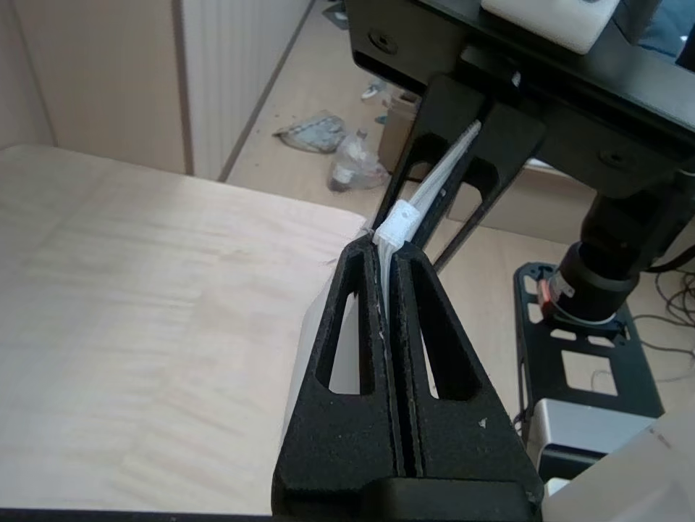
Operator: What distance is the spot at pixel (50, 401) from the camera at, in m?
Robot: 0.271
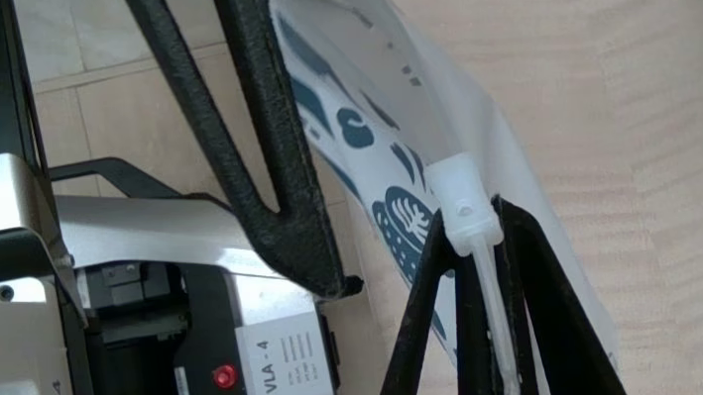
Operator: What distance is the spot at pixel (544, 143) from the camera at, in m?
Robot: 0.301
